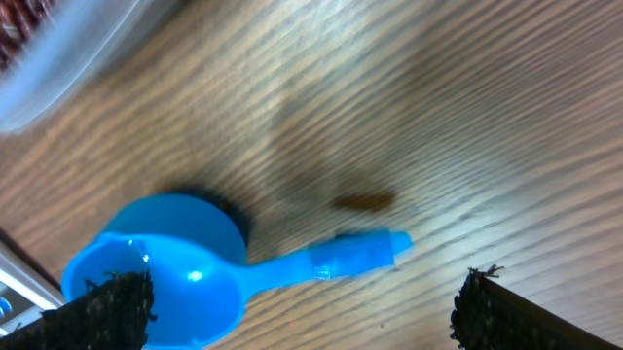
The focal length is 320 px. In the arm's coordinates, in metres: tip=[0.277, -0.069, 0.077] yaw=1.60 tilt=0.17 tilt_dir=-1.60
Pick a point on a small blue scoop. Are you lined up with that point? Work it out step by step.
Small blue scoop: pixel (171, 236)
Going straight down, the gripper lands at: (336, 174)
Offset right in the picture: about -0.072 m
Offset up in the picture: about -0.017 m
Picture right, in the arm's axes = (cos(yaw), sin(yaw)) = (cos(1.60), sin(1.60)) = (-0.029, 1.000)
Picture up, in the arm's axes = (-sin(yaw), cos(yaw)) = (-1.000, -0.029)
Move = offset right * picture right + offset up * picture up = -0.072 * (-0.029, 1.000) + (-0.017) * (-1.000, -0.029) = (0.019, -0.072) m
Goal = tip + move = (0.277, -0.069) + (0.019, -0.072) = (0.296, -0.141) m
Distance to move = sqrt(0.019^2 + (-0.072)^2) = 0.074 m
Lined up (within 0.02 m)? 0.074 >= 0.02, so no
